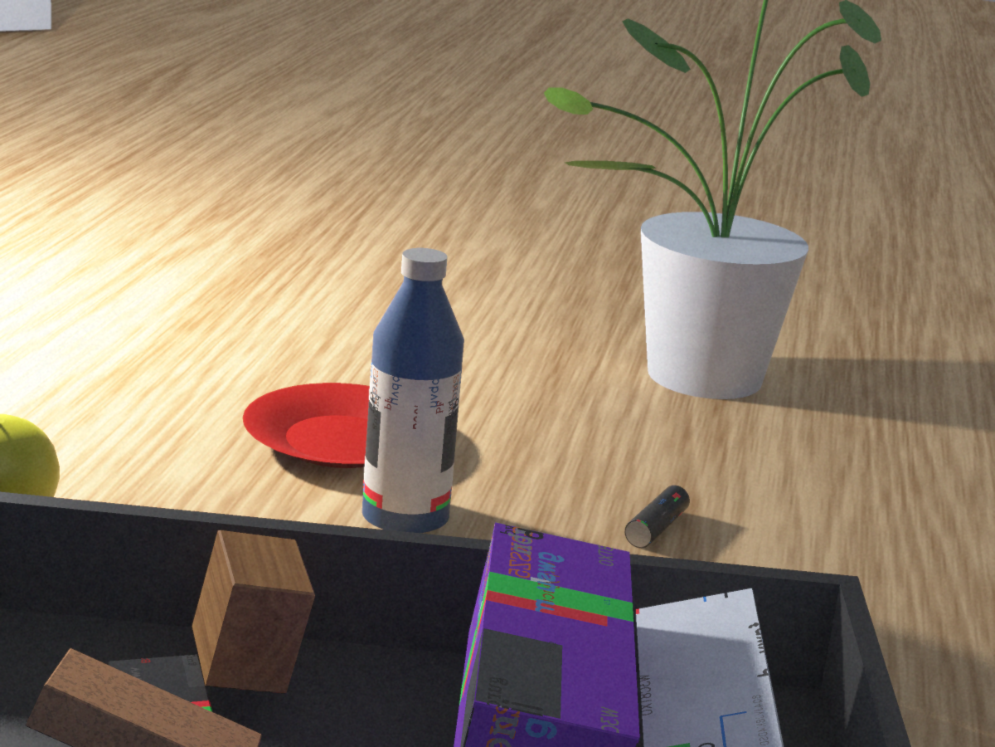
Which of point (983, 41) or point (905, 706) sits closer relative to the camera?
point (905, 706)

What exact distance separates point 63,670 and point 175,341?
0.668 meters

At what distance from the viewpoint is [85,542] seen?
1023 millimetres

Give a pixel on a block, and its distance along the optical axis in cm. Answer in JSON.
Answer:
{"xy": [252, 612], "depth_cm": 90.8}

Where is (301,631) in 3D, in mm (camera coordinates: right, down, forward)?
(-105, 138, 921)

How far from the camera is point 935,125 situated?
252.6 centimetres

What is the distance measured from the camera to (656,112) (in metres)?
2.448

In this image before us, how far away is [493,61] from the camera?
268.1 centimetres

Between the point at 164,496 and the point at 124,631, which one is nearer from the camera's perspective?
the point at 124,631

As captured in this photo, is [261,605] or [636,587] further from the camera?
[636,587]

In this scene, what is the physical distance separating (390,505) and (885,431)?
1.542 ft

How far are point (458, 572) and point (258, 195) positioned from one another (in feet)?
3.169

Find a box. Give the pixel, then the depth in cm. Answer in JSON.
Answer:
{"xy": [550, 646], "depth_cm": 82.2}

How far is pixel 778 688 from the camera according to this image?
1.035 m

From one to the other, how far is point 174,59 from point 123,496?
1.420 metres

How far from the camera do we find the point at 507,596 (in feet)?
2.825

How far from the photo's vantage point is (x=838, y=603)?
3.312 ft

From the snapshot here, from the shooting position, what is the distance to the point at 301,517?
1.194 m

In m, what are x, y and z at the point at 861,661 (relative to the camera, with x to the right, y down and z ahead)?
(0.197, 0.156, 0.932)
